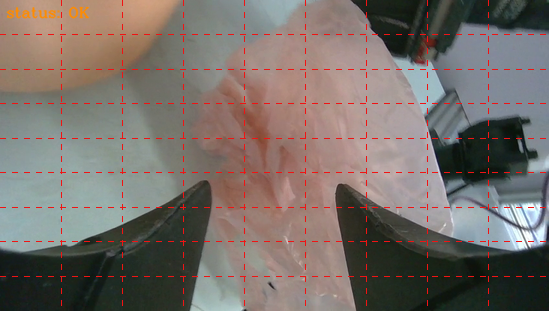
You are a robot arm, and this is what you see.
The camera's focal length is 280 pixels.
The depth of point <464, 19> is 0.171 meters.
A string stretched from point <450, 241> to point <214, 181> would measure 0.211 meters.
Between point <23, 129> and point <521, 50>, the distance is 0.782 meters.
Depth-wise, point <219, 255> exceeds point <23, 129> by 0.062 meters.
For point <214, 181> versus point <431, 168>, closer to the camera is point <431, 168>.
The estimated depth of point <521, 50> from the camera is 0.554 meters.
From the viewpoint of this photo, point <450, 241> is 0.073 meters away.
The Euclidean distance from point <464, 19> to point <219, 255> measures 0.252 meters.
